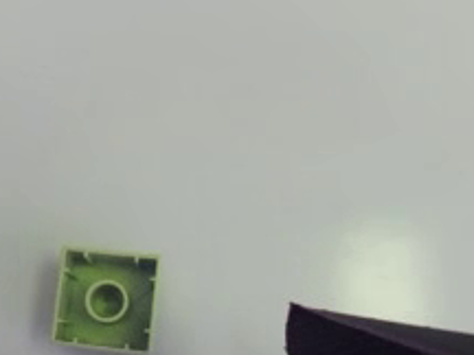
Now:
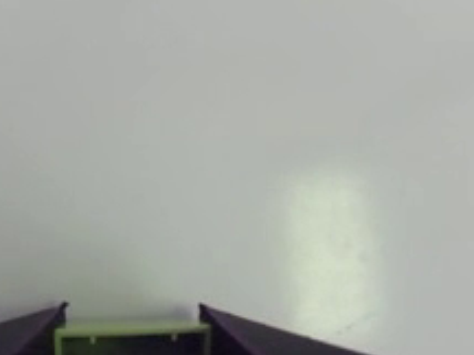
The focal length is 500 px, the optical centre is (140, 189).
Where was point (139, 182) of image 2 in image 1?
[127, 176]
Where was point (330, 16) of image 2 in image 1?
[280, 60]
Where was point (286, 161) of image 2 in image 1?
[234, 164]
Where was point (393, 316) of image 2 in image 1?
[320, 283]
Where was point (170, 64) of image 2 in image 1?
[154, 98]
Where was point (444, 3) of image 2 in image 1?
[386, 43]
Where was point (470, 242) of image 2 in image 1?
[396, 231]
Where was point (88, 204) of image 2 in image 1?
[92, 189]
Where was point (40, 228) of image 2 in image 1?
[59, 204]
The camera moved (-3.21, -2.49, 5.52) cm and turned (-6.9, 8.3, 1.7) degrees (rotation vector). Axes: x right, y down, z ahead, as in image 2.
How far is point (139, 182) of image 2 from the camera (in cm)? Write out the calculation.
Same point in image 1: (127, 176)
Lens distortion: small
Without the rotation = (127, 176) rotated by (6.9, -8.3, -1.7) degrees = (52, 116)
Parallax in x = 52 − 139 = -87 px
Pixels from centre = 52 − 140 = -88 px
Depth = (focal length × move right − pixels from centre × move ahead) ÷ parallax = (500 × (-3.21) − (-88) × 5.52) ÷ (-87) = (-1605 − (-485.76)) ÷ (-87) = -1119.24 ÷ (-87) = 12.9 cm
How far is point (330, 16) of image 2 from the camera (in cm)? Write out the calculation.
Same point in image 1: (280, 60)
Lens distortion: too large to triangulate
Depth by eye ≈ 14.3 cm
